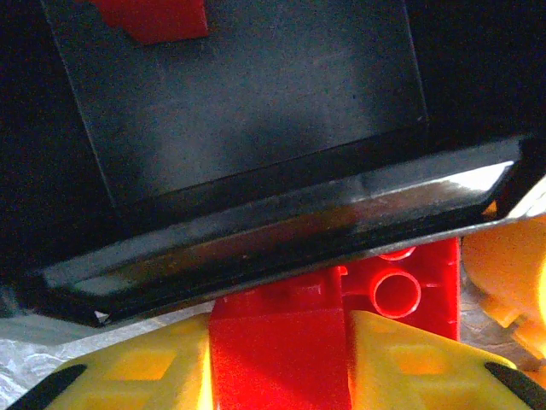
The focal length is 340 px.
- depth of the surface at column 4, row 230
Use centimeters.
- 6.1 centimeters
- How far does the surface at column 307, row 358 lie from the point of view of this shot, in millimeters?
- 77 millimeters
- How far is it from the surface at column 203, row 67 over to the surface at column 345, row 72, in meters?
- 0.042 meters
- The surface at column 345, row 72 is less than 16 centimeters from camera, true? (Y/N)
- Y
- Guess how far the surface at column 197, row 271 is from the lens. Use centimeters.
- 6.6 centimeters
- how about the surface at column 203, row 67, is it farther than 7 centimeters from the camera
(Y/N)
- Y
